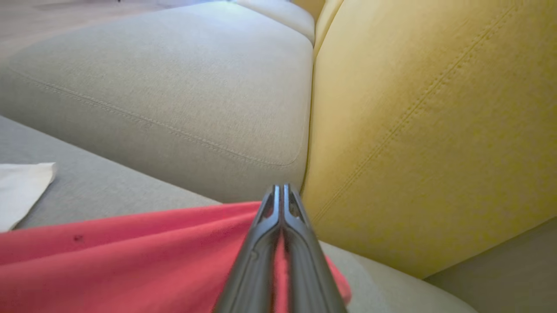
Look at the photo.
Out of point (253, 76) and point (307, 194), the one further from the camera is point (253, 76).
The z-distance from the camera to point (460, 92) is 20.1cm.
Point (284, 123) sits 43.9cm from the camera.
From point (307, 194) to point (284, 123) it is 15.2cm.
